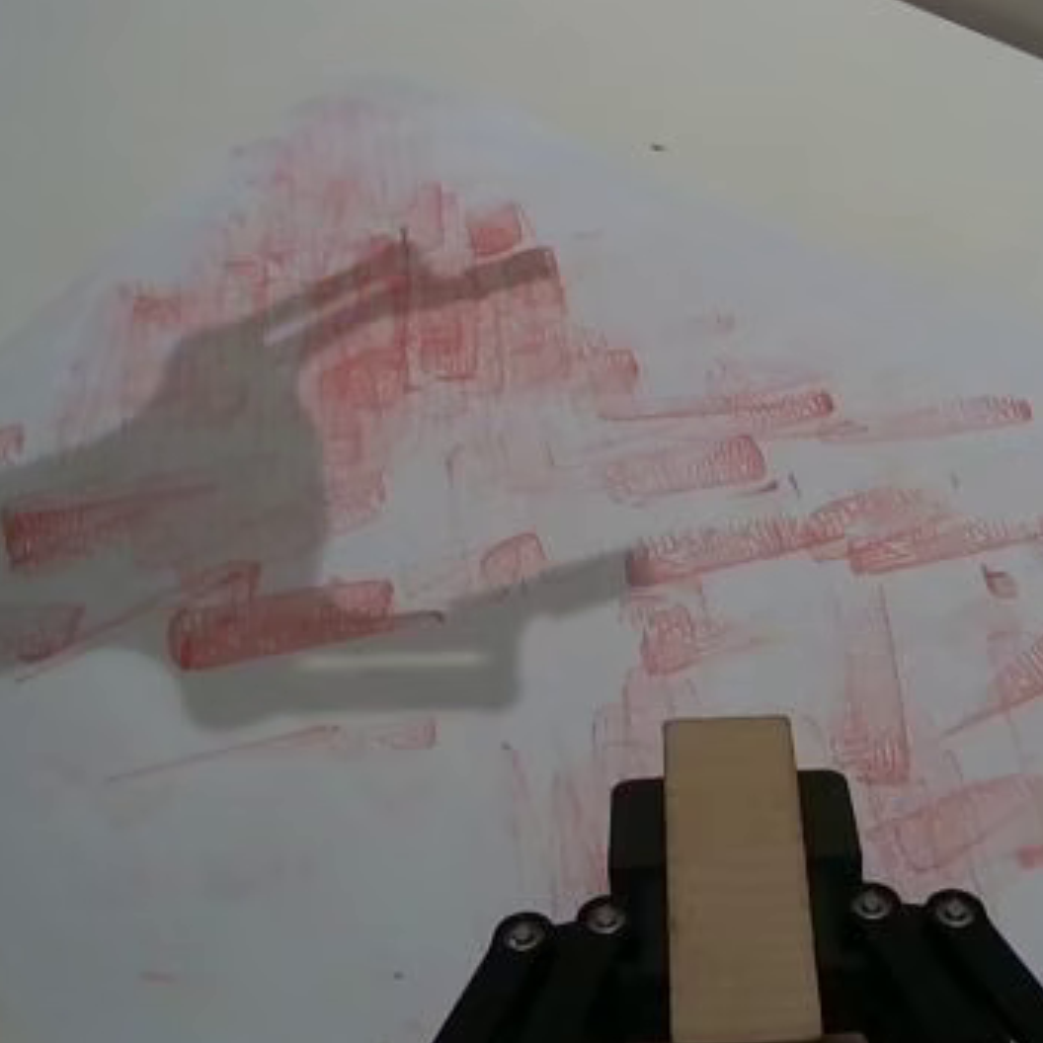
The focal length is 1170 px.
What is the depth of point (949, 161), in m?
0.271
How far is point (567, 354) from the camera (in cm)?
24.9
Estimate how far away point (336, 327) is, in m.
0.257
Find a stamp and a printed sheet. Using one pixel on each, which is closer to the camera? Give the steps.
Stamp: pixel (733, 908), depth ≈ 14.1 cm
Printed sheet: pixel (792, 457), depth ≈ 23.0 cm
Compare the depths: 14.1 < 23.0
Closer to the camera: stamp
